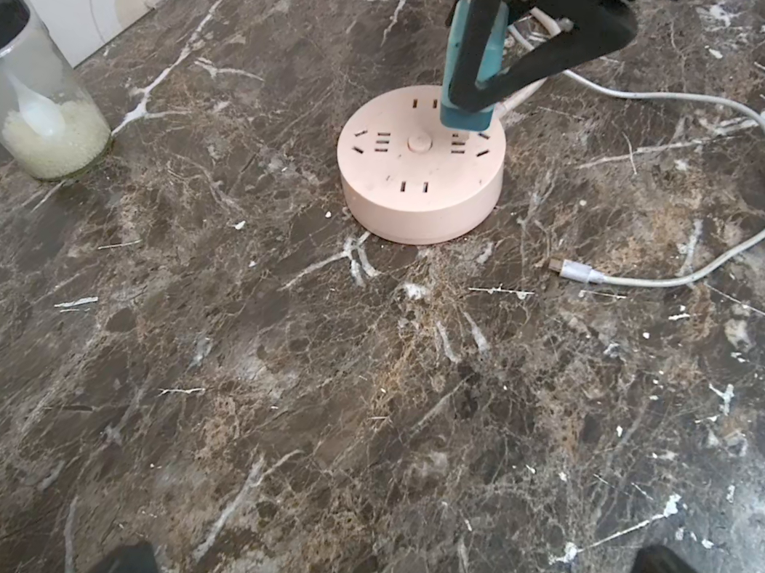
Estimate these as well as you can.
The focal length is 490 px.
Input: I need the width of the round pink power strip at (419, 171). [centimeters]
Output: 9.5
Input: Find the depth of the round pink power strip at (419, 171). [centimeters]
Output: 27.9
